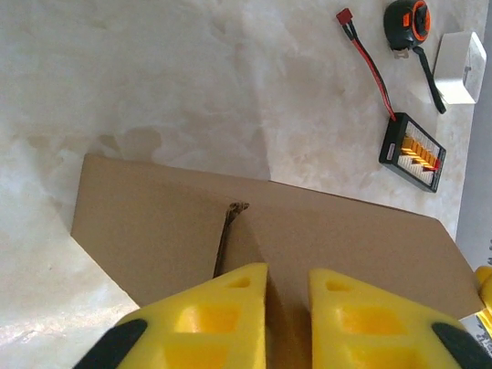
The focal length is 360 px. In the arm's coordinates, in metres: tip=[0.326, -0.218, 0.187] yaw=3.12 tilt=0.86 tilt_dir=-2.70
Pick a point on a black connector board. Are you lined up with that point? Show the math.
Black connector board: at (413, 152)
Spot straight below the gripper: (225, 254)
Offset right in the image ≈ 0.365 m
Offset up in the image ≈ -0.004 m
Image right, in the arm's axes = (cos(yaw), sin(yaw)) = (cos(3.12), sin(3.12)) = (-1.000, 0.022)
Image up, in the arm's axes = (-sin(yaw), cos(yaw)) = (-0.022, -1.000)
Move = offset right × image right + offset up × image up = 0.365 × (-1.000, 0.022) + (-0.004) × (-0.022, -1.000) = (-0.365, 0.012) m
Goal = tip + move = (0.326, -0.218) + (-0.365, 0.012) = (-0.039, -0.206) m
Length of the move = √((-0.365)² + 0.012²) = 0.365 m
Lined up (within 0.02 m)? 0.365 ≥ 0.02, so no
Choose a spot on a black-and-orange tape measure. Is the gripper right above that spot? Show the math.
Black-and-orange tape measure: at (408, 22)
Spot straight below the gripper: (225, 254)
Offset right in the image ≈ 0.320 m
Offset up in the image ≈ 0.145 m
Image right, in the arm's axes = (cos(yaw), sin(yaw)) = (cos(3.12), sin(3.12)) = (-1.000, 0.022)
Image up, in the arm's axes = (-sin(yaw), cos(yaw)) = (-0.022, -1.000)
Move = offset right × image right + offset up × image up = 0.320 × (-1.000, 0.022) + 0.145 × (-0.022, -1.000) = (-0.323, -0.138) m
Goal = tip + move = (0.326, -0.218) + (-0.323, -0.138) = (0.003, -0.356) m
Length of the move = √((-0.323)² + (-0.138)²) = 0.351 m
Lined up (within 0.02 m)? 0.351 ≥ 0.02, so no
